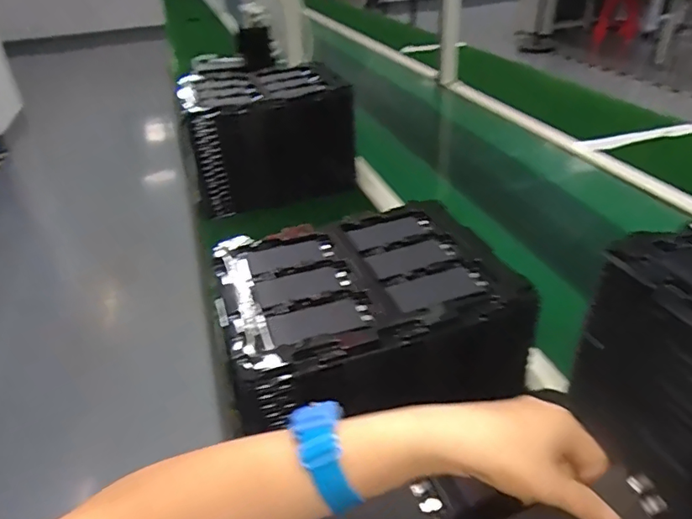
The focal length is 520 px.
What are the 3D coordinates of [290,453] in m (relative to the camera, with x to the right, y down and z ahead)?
(-0.033, 0.113, 0.303)

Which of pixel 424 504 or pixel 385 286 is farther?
pixel 385 286

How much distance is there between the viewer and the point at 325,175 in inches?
35.00

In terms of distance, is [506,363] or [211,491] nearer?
[211,491]

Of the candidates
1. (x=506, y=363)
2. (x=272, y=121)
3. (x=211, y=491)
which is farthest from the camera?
(x=272, y=121)

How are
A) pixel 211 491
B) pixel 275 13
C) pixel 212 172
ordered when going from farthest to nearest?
1. pixel 275 13
2. pixel 212 172
3. pixel 211 491

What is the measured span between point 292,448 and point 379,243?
0.300 meters

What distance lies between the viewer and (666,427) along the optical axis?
0.388 metres

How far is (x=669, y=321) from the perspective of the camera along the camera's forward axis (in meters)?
0.376

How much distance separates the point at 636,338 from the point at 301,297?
286mm

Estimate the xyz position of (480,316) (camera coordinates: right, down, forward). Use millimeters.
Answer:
(119, 50, 458)

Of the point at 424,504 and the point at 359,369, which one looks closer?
the point at 424,504

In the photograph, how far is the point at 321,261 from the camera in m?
0.547

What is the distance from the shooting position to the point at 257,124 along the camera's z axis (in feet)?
2.621

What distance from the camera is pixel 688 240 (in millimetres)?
416

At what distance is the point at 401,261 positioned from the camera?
53.0 cm

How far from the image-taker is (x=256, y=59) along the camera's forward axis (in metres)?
1.398

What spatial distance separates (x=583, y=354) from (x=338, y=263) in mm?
248

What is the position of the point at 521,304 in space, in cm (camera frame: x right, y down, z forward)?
(15.6, 4.0, 46.5)

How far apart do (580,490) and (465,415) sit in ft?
0.269

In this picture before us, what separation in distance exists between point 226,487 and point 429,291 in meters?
0.260

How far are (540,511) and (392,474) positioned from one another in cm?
10.8

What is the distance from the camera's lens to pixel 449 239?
55.6 cm
